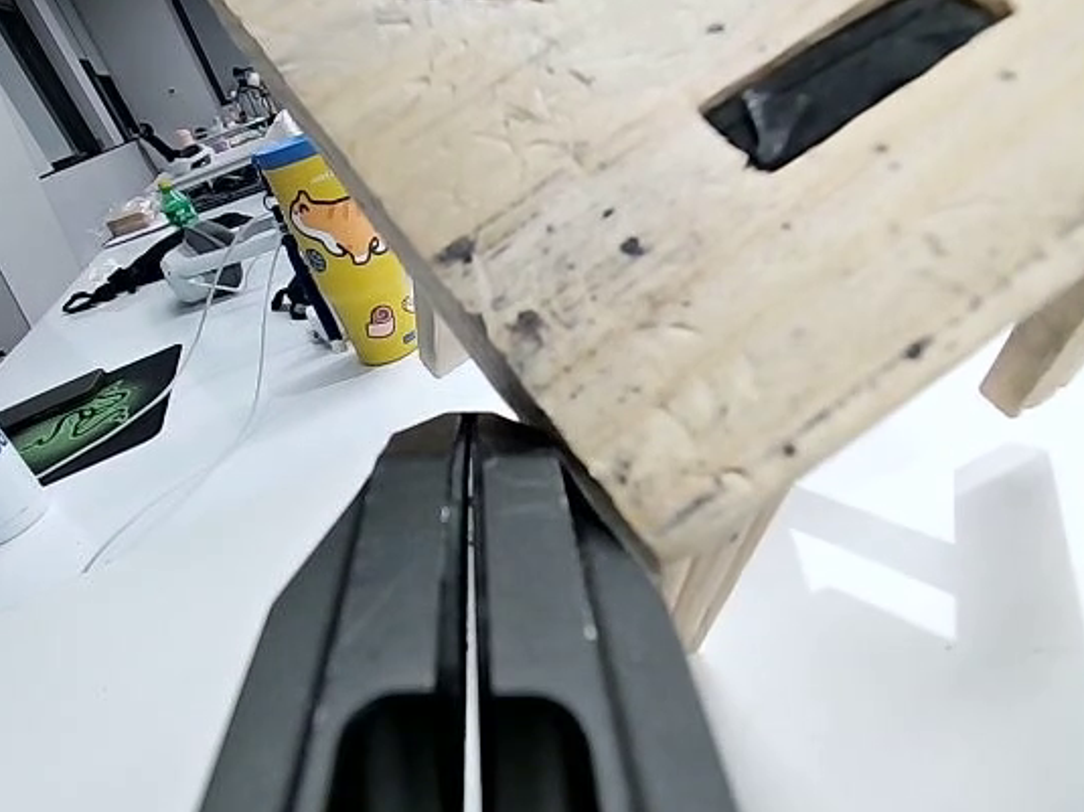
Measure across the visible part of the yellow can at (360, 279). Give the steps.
Real span ≈ 20.5 cm
Edges: (288, 143), (402, 357)
Span in pixels = sqrt((402 - 288)^2 + (357 - 143)^2) = 242 px
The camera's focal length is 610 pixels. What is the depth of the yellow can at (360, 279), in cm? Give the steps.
Distance = focal length * real span / span in pixels = 610 * 20.5 / 242 = 51.7 cm
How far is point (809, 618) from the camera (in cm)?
24.4
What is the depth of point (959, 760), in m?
0.192
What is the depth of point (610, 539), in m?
0.066
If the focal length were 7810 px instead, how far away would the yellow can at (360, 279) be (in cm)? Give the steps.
Distance = focal length * real span / span in pixels = 7810 * 20.5 / 242 = 661.6 cm
